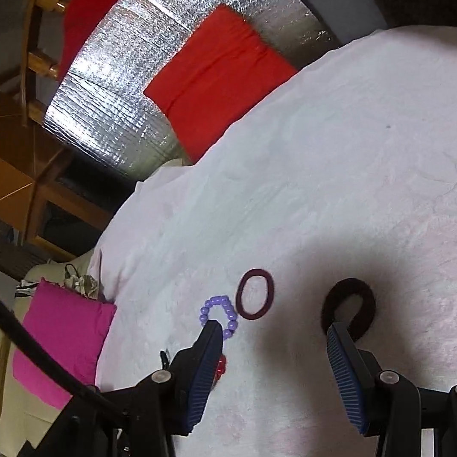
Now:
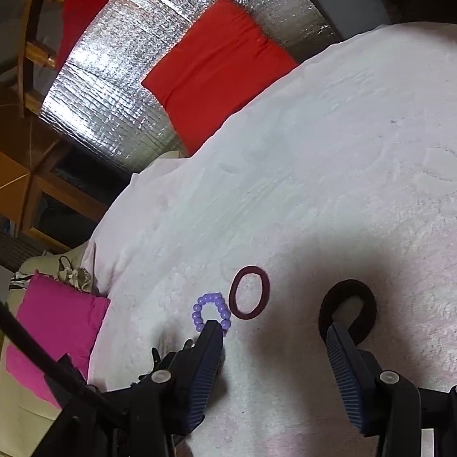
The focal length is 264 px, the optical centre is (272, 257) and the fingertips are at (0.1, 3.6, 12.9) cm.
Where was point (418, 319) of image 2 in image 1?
[415, 313]
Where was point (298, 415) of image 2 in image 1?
[302, 409]
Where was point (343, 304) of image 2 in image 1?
[344, 301]
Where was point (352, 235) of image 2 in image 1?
[351, 237]
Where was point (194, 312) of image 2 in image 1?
[202, 315]
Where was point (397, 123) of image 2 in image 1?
[392, 127]
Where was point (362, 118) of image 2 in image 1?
[359, 124]
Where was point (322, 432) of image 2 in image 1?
[324, 424]
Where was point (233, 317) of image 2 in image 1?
[240, 317]
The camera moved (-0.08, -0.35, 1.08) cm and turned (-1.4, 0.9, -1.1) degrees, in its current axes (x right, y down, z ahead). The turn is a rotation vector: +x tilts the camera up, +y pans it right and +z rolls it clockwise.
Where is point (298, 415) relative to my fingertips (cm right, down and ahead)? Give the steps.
Match in image 1: (302, 409)
Lens distortion: too large to triangulate
Depth by eye: about 16.2 cm
Right of the camera: about 1.9 cm
Down from the camera: about 11.2 cm
Offset = (right, down, depth) - fingertips = (1.9, 11.2, 16.2) - (0.1, 3.6, 12.9) = (1.8, 7.6, 3.3) cm
Is that point where the fingertips would close? no
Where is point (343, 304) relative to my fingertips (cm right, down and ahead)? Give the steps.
Match in image 1: (344, 301)
Lens distortion: small
Without the rotation = (344, 301) rotated by (1.4, -0.9, 1.1) degrees = (339, 296)
Parallax in y = 296 - 304 = -8 px, too small to triangulate
Depth by eye: about 18.1 cm
Right of the camera: about 5.1 cm
Down from the camera: about 3.3 cm
Offset = (right, down, depth) - fingertips = (5.1, 3.3, 18.1) - (0.1, 3.6, 12.9) = (5.0, -0.3, 5.2) cm
Is that point where the fingertips would close? no
